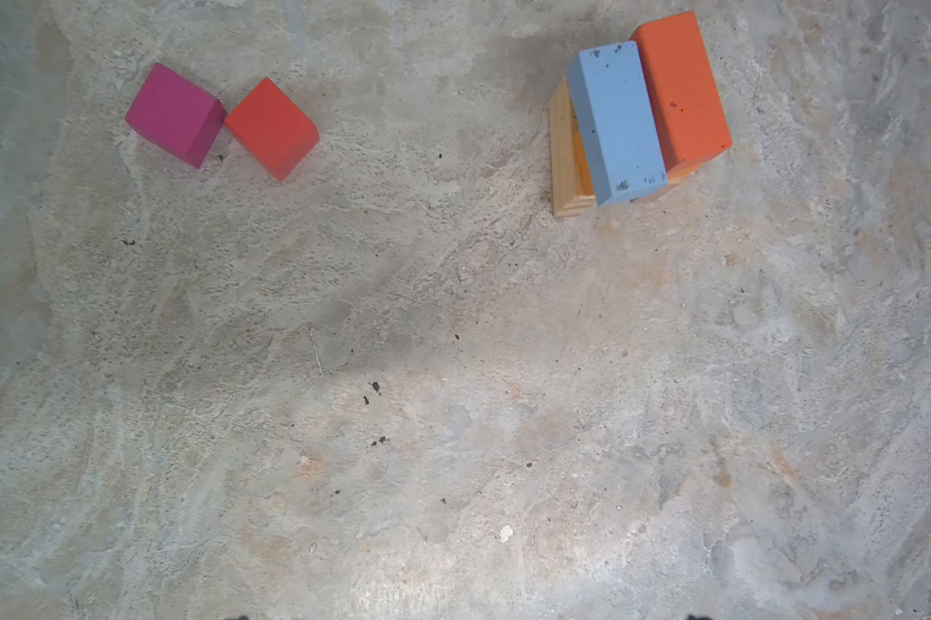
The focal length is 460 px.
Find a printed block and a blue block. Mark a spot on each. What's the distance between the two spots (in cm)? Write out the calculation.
Printed block: pixel (269, 125), depth: about 22.2 cm
Blue block: pixel (607, 81), depth: about 20.6 cm
Difference in the image plane: about 15.6 cm
Depth difference = 22.2 - 20.6 = 1.6 cm
Distance = sqrt(difference in the image plane^2 + depth difference^2) = sqrt(15.6^2 + 1.6^2) = 15.7 cm
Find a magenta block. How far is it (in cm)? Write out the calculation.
Location: (177, 116)
Edge pixels: (159, 146), (195, 85)
Span in the image = sqrt((195 - 159)^2 + (146 - 85)^2) = 71 px
Physical span: about 3.2 cm
Depth = focal length * physical span / span in the image = 460 * 3.2 / 71 = 20.7 cm
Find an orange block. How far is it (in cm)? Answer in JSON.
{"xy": [676, 64], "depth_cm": 21.1}
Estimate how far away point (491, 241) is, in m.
0.26
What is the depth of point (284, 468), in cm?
23.8
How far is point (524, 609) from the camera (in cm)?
26.0
